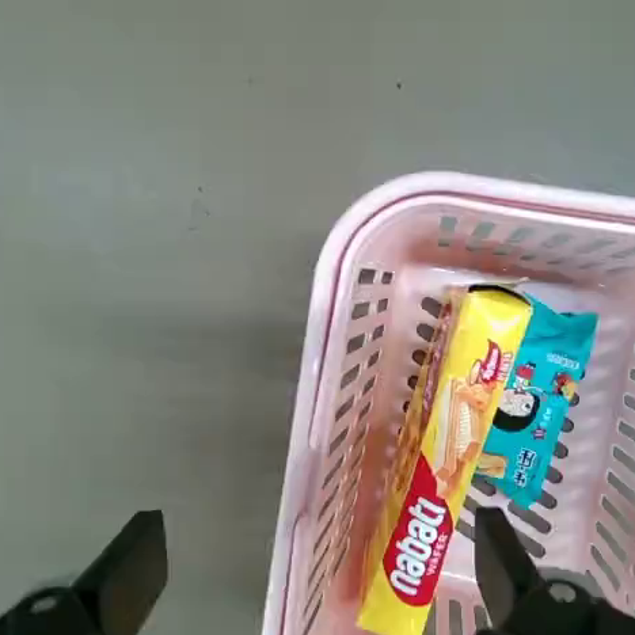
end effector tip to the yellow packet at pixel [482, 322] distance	139 millimetres
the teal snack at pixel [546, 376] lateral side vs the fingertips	Right
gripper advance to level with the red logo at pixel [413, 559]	112 millimetres
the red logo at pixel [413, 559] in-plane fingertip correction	40 millimetres to the right, 81 millimetres down
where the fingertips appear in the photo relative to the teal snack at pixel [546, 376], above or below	Below
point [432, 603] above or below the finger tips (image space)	Below
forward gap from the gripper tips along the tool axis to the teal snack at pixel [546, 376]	163 millimetres
